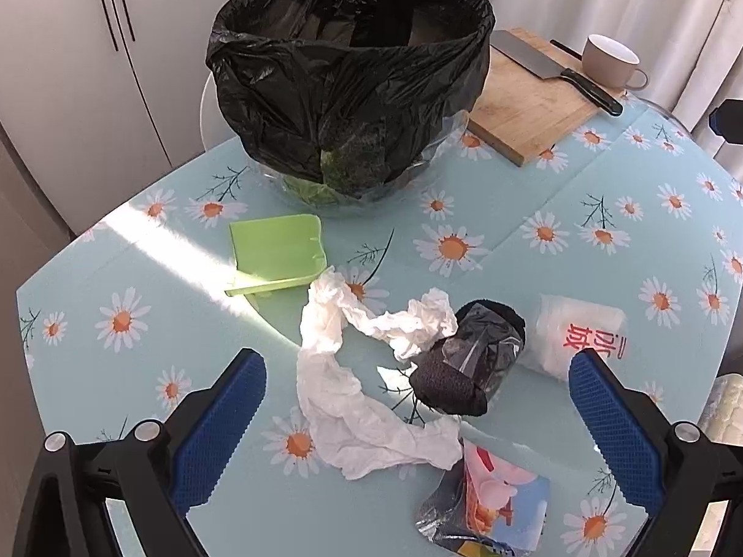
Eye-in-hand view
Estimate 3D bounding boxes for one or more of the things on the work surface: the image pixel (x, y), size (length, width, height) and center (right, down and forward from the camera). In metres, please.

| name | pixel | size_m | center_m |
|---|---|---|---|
| crumpled white tissue | [353, 432] | [0.143, 0.107, 0.070] | [0.000, 0.064, 0.256] |

